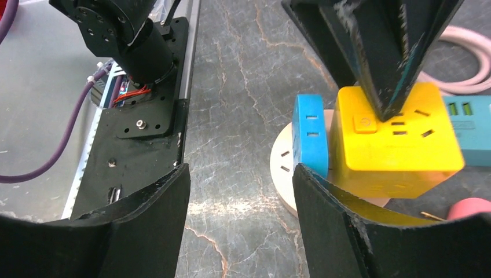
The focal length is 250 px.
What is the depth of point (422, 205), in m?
0.201
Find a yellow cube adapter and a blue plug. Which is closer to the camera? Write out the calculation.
Yellow cube adapter: at (396, 156), depth ≈ 13.7 cm
Blue plug: at (469, 108), depth ≈ 19.9 cm
Depths: 13.7 < 19.9
Answer: yellow cube adapter
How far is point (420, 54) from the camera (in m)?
0.125
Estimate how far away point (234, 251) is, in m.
0.217
